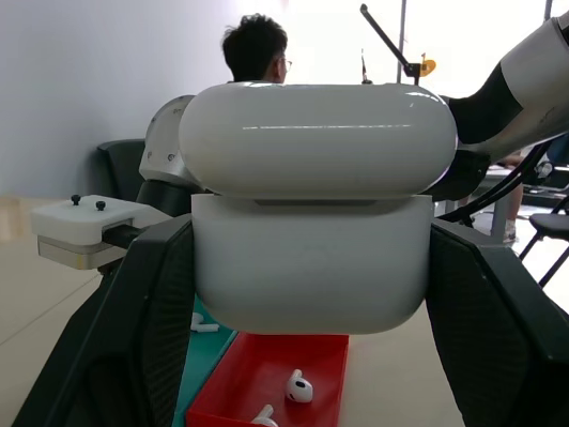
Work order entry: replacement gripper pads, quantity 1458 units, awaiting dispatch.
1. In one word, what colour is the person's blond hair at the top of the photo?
Black
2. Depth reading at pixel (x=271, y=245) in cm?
8.7 cm, roughly.
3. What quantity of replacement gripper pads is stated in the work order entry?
1458 units
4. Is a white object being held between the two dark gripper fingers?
Yes, a white object is held between the dark gripper fingers.
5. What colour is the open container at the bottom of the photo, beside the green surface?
The open container is red.
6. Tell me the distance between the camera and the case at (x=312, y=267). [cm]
I'd estimate 8.6 cm.
